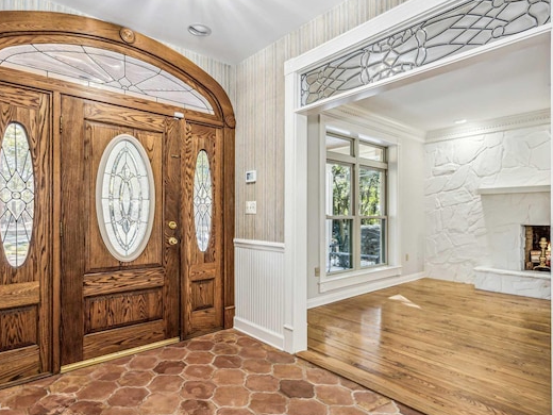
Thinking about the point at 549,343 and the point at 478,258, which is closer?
the point at 549,343

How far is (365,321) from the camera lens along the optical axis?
3711 millimetres

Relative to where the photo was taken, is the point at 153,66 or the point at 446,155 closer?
the point at 153,66

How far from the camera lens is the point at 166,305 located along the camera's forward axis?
124 inches

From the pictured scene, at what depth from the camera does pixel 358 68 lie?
2465mm

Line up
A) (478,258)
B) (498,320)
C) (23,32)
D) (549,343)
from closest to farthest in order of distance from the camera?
(23,32), (549,343), (498,320), (478,258)

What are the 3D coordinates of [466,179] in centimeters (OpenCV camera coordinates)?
(323, -48, 559)

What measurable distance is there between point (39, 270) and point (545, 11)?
349cm

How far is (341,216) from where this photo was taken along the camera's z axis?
488 centimetres

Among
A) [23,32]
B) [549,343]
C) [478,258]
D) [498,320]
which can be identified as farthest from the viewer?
[478,258]

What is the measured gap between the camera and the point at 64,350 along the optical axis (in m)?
2.65

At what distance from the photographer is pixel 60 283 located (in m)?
2.62

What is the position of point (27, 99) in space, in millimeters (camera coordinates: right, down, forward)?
(-1798, -781, 2515)

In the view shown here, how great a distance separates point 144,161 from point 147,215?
1.59ft

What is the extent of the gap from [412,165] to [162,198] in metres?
4.48

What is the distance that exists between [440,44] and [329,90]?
2.99 ft

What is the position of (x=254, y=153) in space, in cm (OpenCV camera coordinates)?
(-21, -54, 339)

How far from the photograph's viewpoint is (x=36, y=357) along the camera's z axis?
8.29 feet

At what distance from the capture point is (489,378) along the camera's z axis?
2391mm

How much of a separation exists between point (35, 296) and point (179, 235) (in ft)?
3.79

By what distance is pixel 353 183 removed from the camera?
5113 mm

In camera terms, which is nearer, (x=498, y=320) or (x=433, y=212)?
(x=498, y=320)

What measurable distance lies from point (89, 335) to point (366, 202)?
13.5 ft
